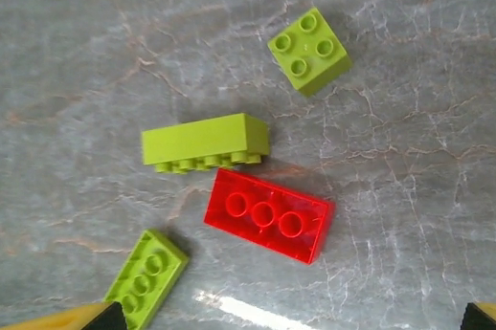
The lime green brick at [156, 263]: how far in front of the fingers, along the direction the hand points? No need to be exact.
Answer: About 12 cm, forward only.
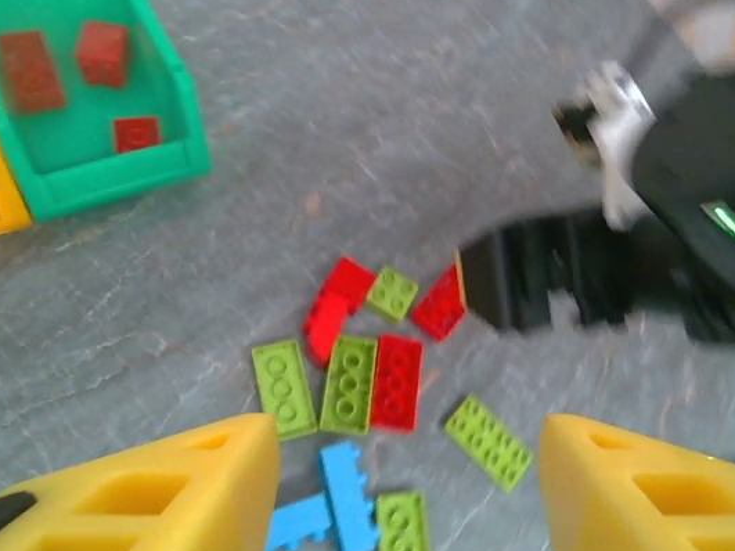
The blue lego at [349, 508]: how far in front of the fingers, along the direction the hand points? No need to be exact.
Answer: About 15 cm, forward only.
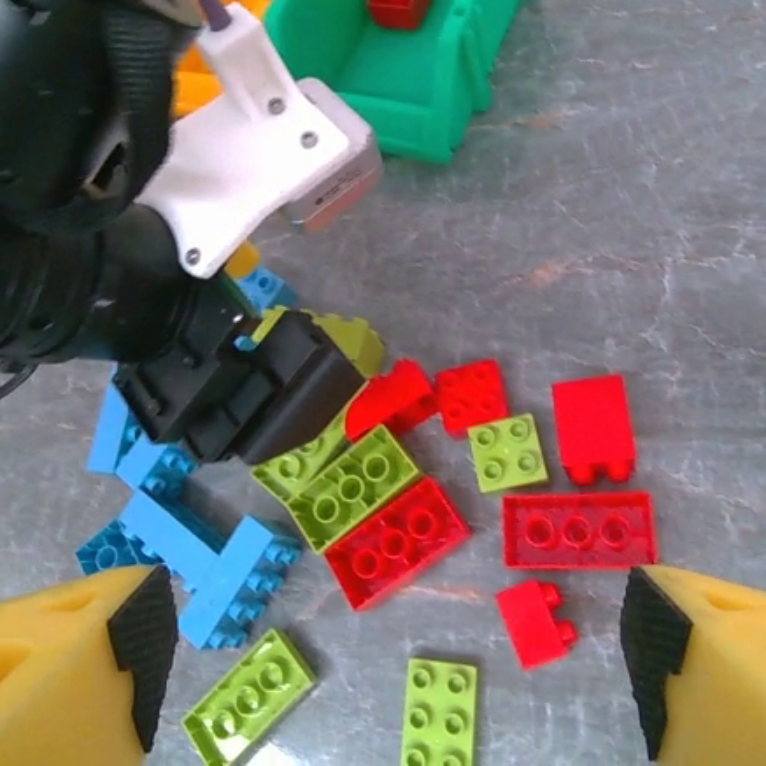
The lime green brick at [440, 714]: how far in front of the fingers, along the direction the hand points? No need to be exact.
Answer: About 13 cm, forward only.
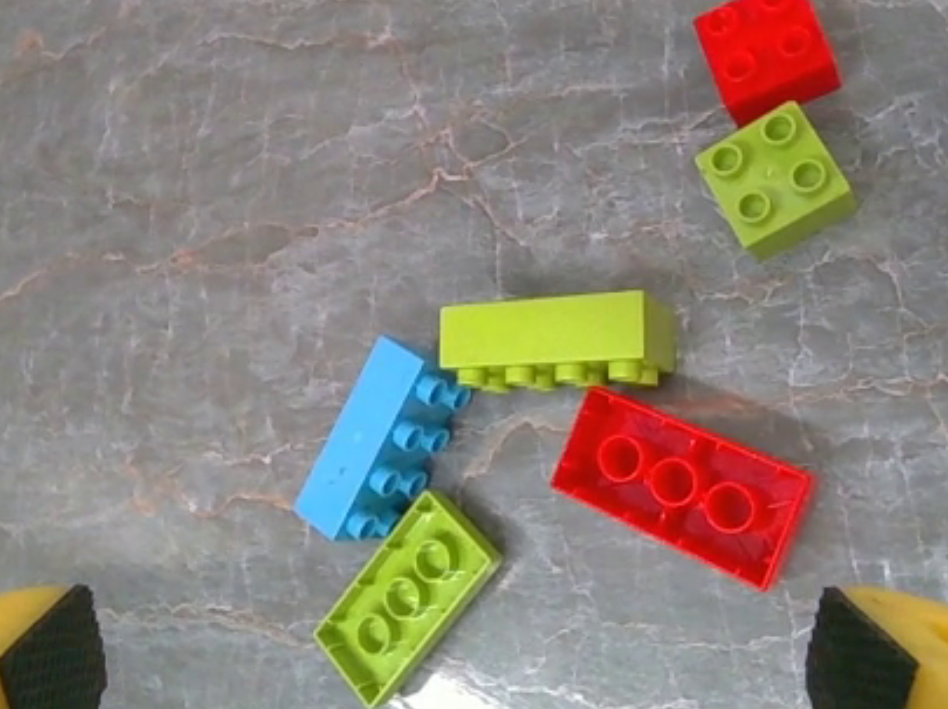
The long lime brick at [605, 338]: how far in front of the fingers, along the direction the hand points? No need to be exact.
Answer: About 15 cm, forward only.
